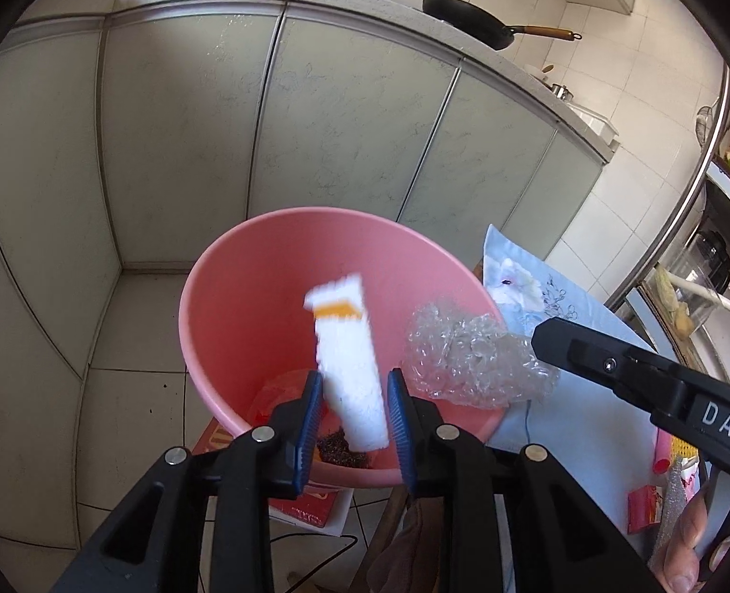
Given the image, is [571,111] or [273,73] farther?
[571,111]

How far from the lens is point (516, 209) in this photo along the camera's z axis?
86.6cm

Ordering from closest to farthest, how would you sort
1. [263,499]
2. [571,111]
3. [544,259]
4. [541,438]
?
[263,499]
[541,438]
[571,111]
[544,259]

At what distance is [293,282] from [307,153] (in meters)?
0.434

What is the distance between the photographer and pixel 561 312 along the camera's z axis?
27.4cm

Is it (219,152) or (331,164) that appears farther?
(331,164)

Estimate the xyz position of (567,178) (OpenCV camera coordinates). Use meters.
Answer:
(0.716, -0.419, 0.802)

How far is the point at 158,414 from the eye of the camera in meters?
0.472

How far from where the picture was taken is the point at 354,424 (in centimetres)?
11.9

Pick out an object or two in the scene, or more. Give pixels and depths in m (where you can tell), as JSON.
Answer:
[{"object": "tube", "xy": [347, 358], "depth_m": 0.128}, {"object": "packets", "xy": [645, 506]}, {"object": "pink bin", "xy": [244, 315], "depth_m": 0.241}]

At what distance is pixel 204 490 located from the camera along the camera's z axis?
59mm

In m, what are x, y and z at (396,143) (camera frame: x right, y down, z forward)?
(0.076, -0.357, 0.622)

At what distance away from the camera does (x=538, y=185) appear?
2.642 ft

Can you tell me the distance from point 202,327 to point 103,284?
0.669 meters

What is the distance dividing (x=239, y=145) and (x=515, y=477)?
2.183ft

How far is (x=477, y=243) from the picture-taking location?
37.11 inches

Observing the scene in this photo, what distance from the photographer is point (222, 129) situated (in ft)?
1.590

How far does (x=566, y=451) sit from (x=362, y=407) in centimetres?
16.9
